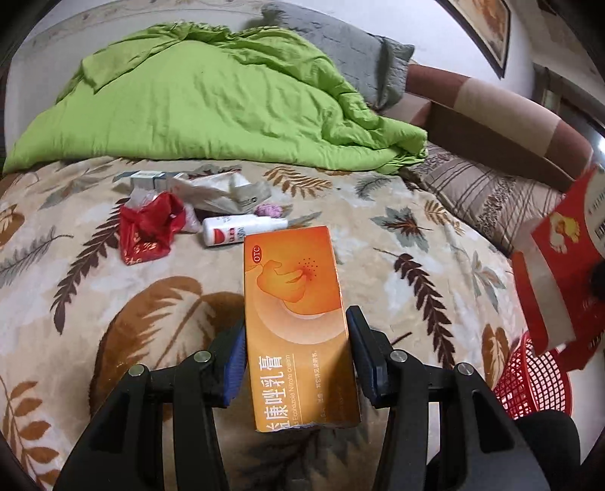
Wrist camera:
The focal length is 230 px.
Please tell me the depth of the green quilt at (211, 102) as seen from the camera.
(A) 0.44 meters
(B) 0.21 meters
(A)
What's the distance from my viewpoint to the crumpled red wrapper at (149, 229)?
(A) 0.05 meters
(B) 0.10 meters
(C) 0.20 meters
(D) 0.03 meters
(C)
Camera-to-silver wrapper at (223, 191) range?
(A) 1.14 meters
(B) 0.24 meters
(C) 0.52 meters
(B)
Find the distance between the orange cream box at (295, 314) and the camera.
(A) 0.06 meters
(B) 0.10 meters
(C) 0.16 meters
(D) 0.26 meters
(B)
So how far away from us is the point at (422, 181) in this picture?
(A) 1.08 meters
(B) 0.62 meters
(B)
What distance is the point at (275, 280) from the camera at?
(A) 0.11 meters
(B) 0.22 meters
(A)
